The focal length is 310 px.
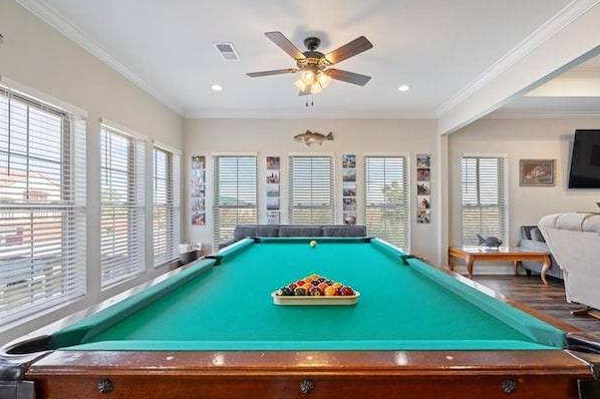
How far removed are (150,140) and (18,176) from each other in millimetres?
2083

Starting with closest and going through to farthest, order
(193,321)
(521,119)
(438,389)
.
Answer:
(438,389) < (193,321) < (521,119)

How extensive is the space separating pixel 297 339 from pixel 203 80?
3.90 metres

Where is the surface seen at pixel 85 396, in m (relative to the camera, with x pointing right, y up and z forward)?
(-0.49, -0.45, 0.72)

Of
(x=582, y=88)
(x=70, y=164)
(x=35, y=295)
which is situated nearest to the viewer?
(x=35, y=295)

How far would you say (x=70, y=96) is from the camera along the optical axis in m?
2.90

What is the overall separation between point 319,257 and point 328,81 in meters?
1.67

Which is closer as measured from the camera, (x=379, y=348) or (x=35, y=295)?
(x=379, y=348)

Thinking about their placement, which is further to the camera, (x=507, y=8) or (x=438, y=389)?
(x=507, y=8)

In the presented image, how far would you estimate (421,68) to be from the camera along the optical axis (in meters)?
3.64

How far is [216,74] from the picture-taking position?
3.85 m

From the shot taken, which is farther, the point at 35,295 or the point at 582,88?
the point at 582,88

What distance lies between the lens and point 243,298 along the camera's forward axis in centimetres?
131

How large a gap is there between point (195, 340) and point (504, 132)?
6166 mm

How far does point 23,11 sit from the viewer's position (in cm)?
242

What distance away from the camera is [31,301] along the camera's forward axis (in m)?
2.46

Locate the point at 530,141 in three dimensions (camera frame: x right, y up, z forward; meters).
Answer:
(4.04, 1.02, 5.38)

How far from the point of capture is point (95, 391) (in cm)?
72

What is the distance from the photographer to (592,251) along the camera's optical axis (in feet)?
9.27

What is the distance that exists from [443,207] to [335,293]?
183 inches

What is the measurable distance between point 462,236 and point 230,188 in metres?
4.17

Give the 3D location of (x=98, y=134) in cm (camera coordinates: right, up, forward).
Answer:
(-209, 67, 329)

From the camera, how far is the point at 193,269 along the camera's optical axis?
1731 mm
